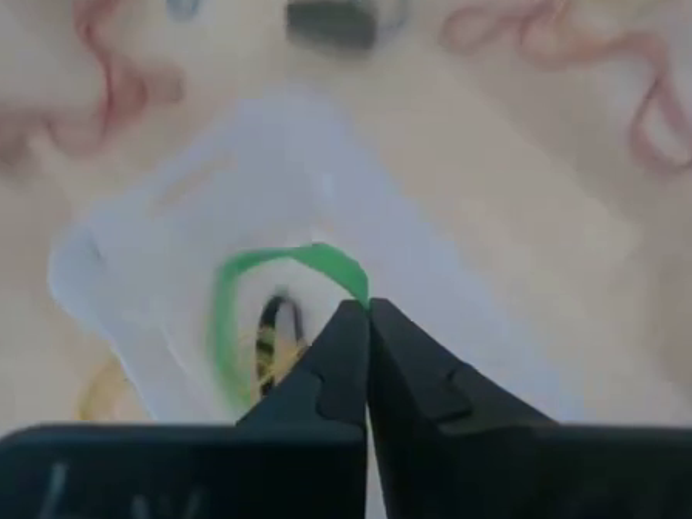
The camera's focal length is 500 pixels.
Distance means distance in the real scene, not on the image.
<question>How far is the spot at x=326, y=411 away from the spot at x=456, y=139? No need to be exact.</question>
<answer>258 mm</answer>
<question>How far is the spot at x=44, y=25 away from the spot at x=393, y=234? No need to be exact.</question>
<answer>290 mm</answer>
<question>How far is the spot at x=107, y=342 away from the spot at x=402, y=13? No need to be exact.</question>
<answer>271 mm</answer>
